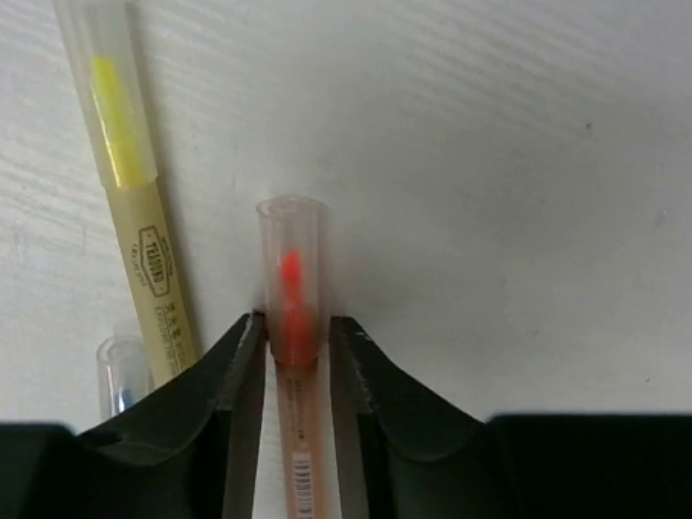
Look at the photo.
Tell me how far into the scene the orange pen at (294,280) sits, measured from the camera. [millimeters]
142 mm
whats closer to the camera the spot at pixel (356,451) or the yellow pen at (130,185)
The spot at pixel (356,451)
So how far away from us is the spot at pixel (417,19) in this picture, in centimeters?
12.0 cm
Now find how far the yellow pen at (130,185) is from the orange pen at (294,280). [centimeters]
4.3 cm
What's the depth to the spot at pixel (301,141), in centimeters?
13.0 cm
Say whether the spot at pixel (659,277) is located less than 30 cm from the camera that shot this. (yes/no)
Yes
